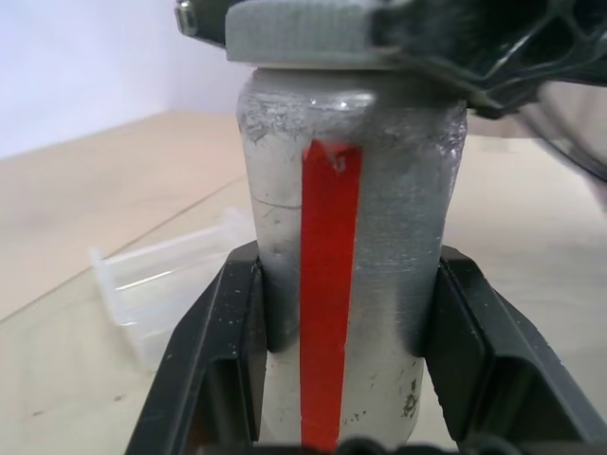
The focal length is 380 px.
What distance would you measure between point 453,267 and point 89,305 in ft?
0.820

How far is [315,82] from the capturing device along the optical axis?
59mm

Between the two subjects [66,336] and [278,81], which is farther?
[66,336]

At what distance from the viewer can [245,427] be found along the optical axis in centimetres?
6.8

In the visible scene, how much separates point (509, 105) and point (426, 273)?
0.033 m

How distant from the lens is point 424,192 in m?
0.063

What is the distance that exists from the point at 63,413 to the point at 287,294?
172mm

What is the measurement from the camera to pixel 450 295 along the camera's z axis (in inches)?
2.87

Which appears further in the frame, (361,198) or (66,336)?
(66,336)

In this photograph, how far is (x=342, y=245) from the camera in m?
0.065

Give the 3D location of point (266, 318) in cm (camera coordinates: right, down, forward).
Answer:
(-0.8, 2.0, 8.5)

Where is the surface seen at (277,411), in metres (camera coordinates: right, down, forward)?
(-0.007, 0.048, 0.098)

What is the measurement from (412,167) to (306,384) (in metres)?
0.051

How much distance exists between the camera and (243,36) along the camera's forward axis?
0.060m

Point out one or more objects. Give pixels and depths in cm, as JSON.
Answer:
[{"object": "jar", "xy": [342, 245], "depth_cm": 6.5}, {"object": "box", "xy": [161, 279], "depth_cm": 26.7}]

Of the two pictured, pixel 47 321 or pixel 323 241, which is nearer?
pixel 323 241

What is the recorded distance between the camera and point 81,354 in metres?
0.213

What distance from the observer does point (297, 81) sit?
0.198 ft
